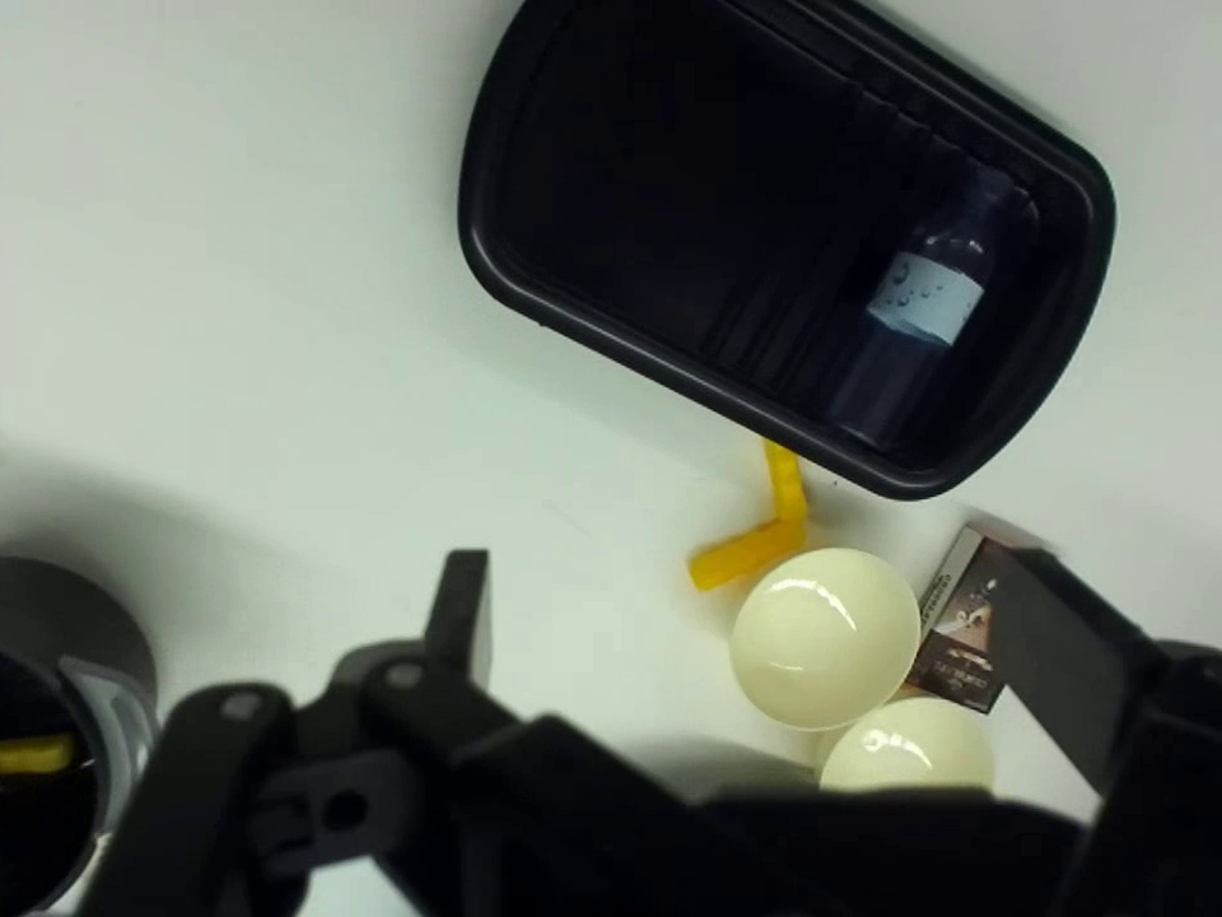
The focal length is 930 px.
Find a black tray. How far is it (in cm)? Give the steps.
Location: (653, 177)
Endpoints: (493, 57), (1073, 352)
Size in the image = √((1073 − 493)² + (352 − 57)²) = 651 px
Actual size ≈ 25.3 cm
Distance from the camera = focal length × actual size ÷ size in the image = 930 × 25.3 ÷ 651 = 36.1 cm
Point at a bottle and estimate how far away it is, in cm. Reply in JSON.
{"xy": [926, 302], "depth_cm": 35.6}
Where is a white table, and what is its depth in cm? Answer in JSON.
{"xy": [247, 305], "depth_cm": 36.0}
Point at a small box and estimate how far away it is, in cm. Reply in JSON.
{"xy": [959, 643], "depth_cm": 41.3}
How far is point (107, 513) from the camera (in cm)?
37.3
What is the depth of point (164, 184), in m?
0.35
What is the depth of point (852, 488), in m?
0.41
